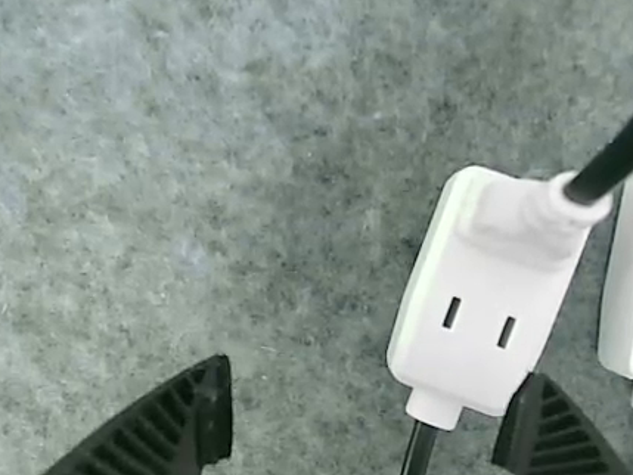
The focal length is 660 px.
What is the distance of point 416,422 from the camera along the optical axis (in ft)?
0.52

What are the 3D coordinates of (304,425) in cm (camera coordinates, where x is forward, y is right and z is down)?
(16.0, -0.3, 4.6)

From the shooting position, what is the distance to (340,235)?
161 millimetres

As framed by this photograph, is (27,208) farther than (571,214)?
Yes

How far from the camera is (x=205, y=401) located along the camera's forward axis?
0.367ft

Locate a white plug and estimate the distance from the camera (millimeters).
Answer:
(524, 214), 121 millimeters

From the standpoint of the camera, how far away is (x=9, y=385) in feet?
0.52

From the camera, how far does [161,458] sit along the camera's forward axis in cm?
9.9

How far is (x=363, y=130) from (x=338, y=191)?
1.6 centimetres

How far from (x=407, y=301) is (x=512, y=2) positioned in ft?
0.25

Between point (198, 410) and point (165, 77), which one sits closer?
point (198, 410)

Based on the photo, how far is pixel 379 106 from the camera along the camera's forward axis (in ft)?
0.53

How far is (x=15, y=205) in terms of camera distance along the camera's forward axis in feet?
0.52

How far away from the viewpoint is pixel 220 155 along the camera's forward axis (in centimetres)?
16.0

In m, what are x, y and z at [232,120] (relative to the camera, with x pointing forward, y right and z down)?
(0.160, -0.020, -0.028)
